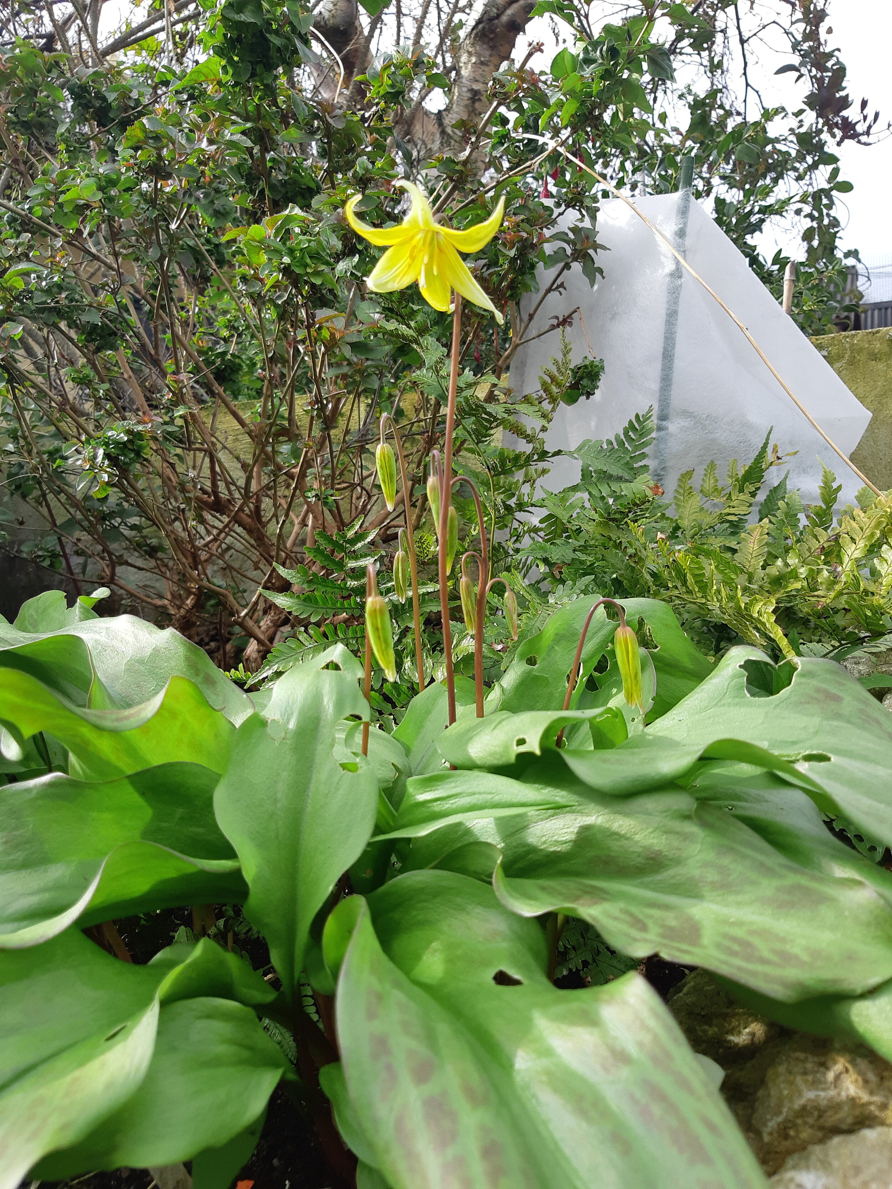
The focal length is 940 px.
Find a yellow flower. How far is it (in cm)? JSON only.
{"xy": [427, 253], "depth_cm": 33.7}
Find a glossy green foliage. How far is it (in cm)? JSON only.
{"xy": [297, 804], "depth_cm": 30.8}
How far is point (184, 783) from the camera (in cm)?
31.3
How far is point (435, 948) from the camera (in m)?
0.279
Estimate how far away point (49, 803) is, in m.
0.300
